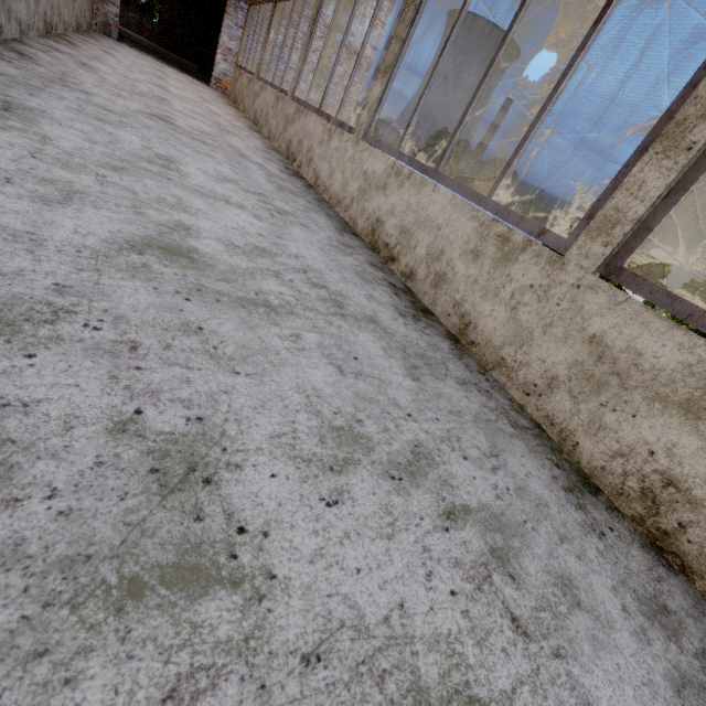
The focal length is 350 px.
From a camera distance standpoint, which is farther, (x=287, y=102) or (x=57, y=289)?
(x=287, y=102)

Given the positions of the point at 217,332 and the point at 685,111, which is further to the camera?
the point at 685,111

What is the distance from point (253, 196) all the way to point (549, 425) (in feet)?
9.80

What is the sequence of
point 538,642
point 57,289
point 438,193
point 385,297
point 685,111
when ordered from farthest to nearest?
point 438,193
point 385,297
point 685,111
point 57,289
point 538,642

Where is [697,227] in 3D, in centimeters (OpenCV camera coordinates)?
(6238, -2266, 6388)

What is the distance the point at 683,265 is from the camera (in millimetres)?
64938

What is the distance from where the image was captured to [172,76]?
851 cm

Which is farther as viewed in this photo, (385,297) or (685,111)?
(385,297)

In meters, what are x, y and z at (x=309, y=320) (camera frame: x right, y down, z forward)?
(-0.23, -0.17, 1.83)

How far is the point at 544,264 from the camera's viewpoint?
212 cm

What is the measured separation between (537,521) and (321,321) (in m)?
1.30

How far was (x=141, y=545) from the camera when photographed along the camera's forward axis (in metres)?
0.74

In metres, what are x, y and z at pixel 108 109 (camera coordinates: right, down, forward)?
(-2.37, -2.36, 3.42)

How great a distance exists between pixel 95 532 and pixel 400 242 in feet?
10.0

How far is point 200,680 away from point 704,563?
1.91m

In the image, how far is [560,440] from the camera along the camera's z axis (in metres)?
1.94

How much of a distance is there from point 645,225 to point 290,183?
12.5 ft

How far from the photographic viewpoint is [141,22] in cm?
1633

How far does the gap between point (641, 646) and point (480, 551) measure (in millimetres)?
568

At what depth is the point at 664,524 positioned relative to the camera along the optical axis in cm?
155

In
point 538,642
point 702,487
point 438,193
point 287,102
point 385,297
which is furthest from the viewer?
point 287,102

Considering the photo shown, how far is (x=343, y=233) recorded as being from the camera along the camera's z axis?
11.9 ft

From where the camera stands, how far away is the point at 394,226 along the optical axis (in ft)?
11.1
